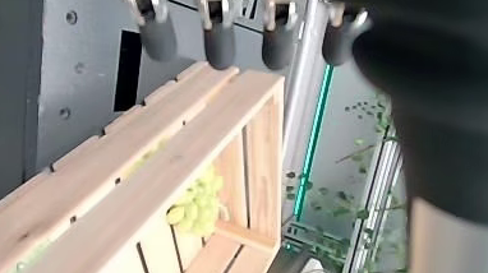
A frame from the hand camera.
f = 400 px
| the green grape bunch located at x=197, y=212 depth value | 25.0in |
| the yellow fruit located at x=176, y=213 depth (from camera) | 23.1in |
